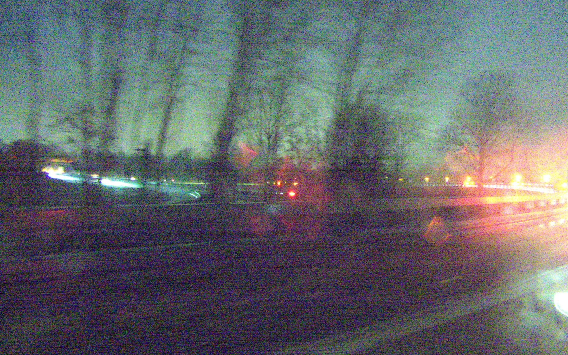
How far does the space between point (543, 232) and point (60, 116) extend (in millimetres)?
26290

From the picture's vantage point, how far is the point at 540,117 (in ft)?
79.9

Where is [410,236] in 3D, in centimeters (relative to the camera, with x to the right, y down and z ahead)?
(211, 94, 496)

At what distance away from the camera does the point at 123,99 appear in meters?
8.37

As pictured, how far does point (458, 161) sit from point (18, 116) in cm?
3135

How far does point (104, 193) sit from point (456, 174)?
87.2 meters

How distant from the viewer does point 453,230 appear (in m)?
5.62

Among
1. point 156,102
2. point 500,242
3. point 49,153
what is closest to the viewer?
point 500,242

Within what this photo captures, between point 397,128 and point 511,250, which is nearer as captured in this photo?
point 511,250

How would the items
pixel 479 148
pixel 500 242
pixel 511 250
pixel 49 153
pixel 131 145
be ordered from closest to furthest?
pixel 511 250, pixel 500 242, pixel 131 145, pixel 49 153, pixel 479 148

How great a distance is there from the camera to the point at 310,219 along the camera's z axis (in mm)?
4368

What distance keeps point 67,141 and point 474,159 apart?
35.5 meters

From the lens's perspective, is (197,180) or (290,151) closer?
(290,151)

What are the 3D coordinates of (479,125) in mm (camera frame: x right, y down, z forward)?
(16061, -4289, 24153)

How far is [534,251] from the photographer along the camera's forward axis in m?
6.26

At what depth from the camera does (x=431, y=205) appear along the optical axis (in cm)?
556

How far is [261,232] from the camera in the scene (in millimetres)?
17444

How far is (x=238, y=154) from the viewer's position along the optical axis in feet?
38.4

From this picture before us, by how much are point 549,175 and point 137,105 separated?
68018mm

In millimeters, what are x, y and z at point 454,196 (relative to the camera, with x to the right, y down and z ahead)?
(3465, 332, 6001)

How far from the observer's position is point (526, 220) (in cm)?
842

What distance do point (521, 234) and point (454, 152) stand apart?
2119 centimetres

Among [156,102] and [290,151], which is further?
[290,151]
